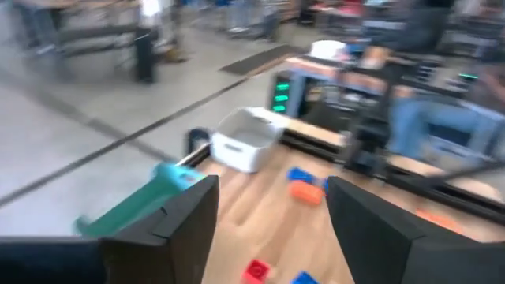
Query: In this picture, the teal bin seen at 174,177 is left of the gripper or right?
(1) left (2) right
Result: (1)
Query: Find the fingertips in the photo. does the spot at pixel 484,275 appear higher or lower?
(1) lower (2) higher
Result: (1)
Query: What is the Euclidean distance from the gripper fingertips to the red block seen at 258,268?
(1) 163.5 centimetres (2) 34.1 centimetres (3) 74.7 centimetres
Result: (2)
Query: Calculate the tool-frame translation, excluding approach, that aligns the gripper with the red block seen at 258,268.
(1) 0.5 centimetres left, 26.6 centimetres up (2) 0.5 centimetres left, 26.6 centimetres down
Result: (2)
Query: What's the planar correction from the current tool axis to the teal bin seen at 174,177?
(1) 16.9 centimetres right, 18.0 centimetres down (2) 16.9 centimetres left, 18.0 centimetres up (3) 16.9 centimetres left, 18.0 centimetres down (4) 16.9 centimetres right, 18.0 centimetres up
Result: (3)
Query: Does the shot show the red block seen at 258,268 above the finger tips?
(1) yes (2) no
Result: (2)
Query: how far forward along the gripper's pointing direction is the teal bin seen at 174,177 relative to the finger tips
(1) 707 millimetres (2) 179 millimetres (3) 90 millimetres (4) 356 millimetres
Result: (4)
